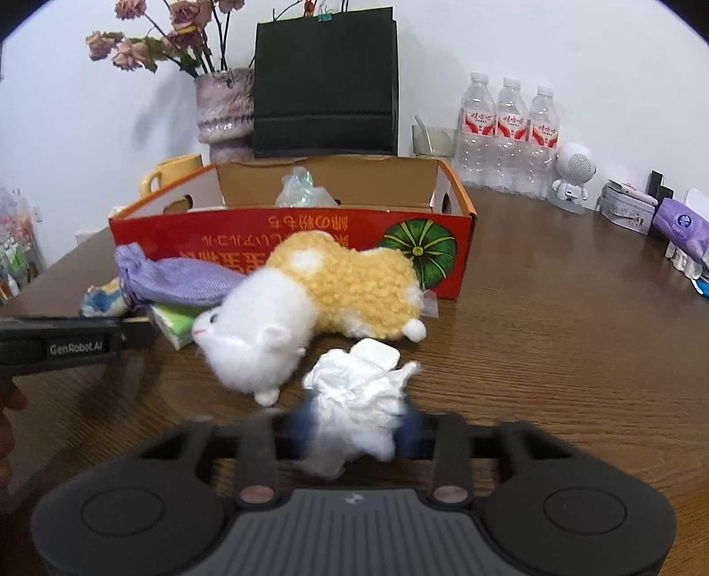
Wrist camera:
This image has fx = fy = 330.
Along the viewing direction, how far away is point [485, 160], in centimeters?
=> 52.5 cm
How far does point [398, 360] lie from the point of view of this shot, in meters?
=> 0.187 m
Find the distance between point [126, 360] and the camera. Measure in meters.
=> 0.198 m
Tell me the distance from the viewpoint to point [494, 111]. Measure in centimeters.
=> 46.6 cm
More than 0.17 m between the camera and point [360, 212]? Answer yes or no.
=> yes
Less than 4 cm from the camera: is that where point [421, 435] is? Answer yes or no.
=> no
